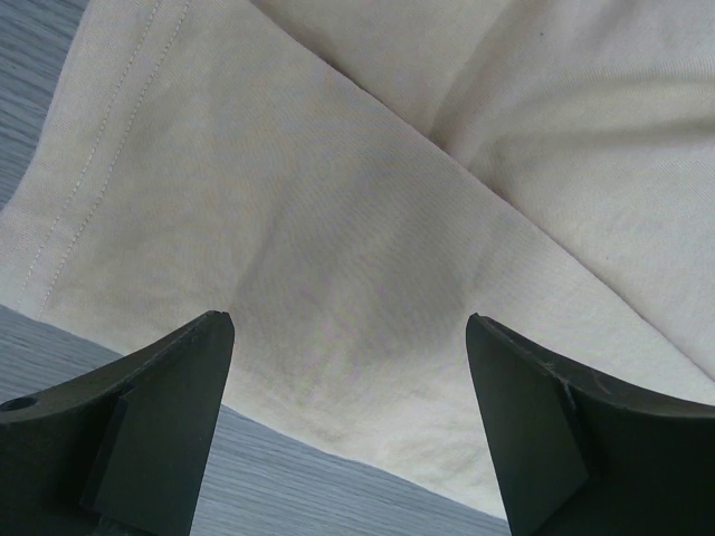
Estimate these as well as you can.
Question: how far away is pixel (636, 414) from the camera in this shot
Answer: 0.062 meters

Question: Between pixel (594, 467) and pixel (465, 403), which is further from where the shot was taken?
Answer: Pixel (465, 403)

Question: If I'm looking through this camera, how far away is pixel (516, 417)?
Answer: 0.104 meters

